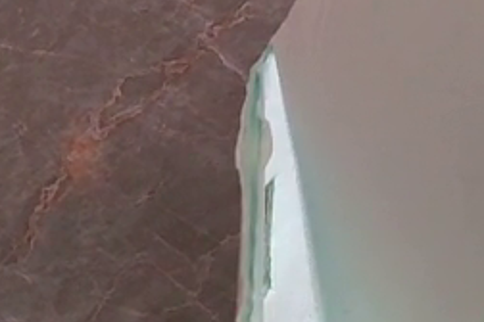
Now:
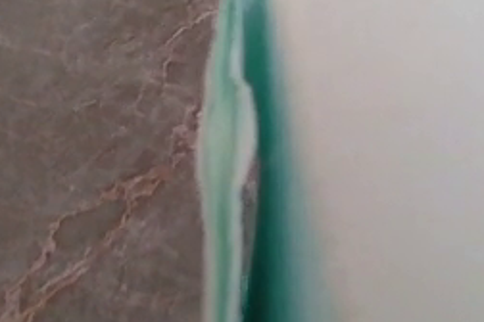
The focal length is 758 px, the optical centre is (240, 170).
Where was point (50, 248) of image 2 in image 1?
[118, 94]
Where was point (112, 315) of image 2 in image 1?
[156, 140]
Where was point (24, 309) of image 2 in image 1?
[102, 127]
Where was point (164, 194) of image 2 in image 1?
[190, 73]
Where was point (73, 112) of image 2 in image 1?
[133, 12]
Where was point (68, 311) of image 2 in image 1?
[129, 133]
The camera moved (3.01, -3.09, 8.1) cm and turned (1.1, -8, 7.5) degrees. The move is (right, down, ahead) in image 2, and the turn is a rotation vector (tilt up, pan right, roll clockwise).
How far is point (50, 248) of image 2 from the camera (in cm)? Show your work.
Match in image 1: (118, 94)
Lens distortion: small
Without the rotation = (118, 94) rotated by (-1.1, 8, -7.5) degrees = (217, 119)
Parallax in x = 217 - 50 = 167 px
Pixels from centre = 217 - 240 = -23 px
Depth = (focal length * move right - pixels from centre * move ahead) / parallax = (758 * 3.01 - (-23) * 8.1) / 167 = (2281.58 - (-186.3)) / 167 = 2467.88 / 167 = 14.8 cm
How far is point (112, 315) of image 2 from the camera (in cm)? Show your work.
Match in image 1: (156, 140)
Lens distortion: small
Without the rotation = (156, 140) rotated by (-1.1, 8, -7.5) degrees = (260, 159)
Parallax in y = 159 - 315 = -156 px
Pixels from centre = 159 - 170 = -11 px
Depth = (focal length * move down - pixels from centre * move ahead) / parallax = (758 * (-3.09) - (-11) * 8.1) / (-156) = (-2342.22 - (-89.1)) / (-156) = -2253.12 / (-156) = 14.4 cm
